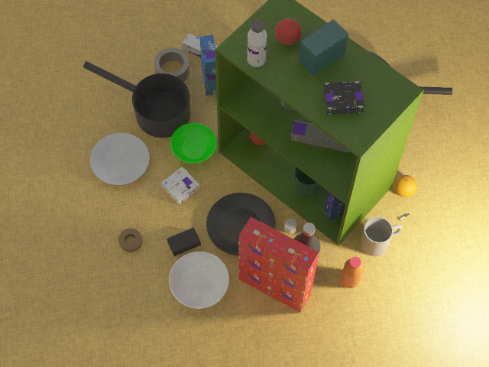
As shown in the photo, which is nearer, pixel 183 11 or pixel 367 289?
pixel 367 289

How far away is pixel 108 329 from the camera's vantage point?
2527mm

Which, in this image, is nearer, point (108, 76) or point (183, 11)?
point (108, 76)

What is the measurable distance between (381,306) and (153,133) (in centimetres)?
83.5

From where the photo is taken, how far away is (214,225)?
2.65 metres

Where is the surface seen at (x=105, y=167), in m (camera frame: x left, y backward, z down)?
(0.407, -2.743, -0.046)

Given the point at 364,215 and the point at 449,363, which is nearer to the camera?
the point at 449,363

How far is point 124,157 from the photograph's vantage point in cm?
275.9

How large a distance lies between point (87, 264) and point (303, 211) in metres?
0.63

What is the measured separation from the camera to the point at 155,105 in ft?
9.32

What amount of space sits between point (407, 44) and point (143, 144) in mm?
899

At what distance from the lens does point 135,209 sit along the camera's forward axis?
8.821 ft

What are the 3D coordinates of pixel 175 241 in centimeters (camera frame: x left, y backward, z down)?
(19.3, -261.2, 16.3)

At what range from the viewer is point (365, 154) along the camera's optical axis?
2.19 metres

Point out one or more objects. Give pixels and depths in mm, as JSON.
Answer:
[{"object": "block", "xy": [183, 241], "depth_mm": 2613}, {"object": "box", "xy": [343, 98], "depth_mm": 2209}]

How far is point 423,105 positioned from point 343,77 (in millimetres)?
662

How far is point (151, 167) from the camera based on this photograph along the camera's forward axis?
2750 mm

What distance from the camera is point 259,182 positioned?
2.72 meters
